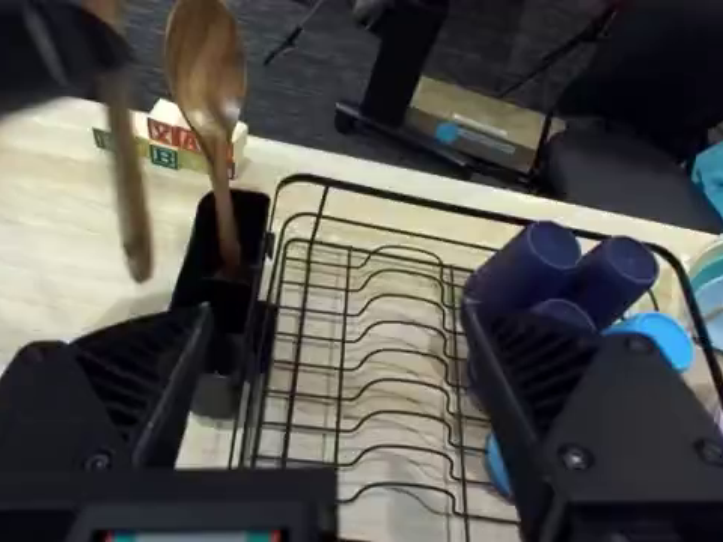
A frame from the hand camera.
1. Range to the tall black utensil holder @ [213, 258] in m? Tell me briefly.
0.45 m from the camera.
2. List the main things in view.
dish rack, wooden utensils, black utensil holder, dark blue cups, letter blocks, table, gripper
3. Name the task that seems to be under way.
placing utensils in a dish rack holder
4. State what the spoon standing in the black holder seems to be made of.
The spoon seems to be made of wood.
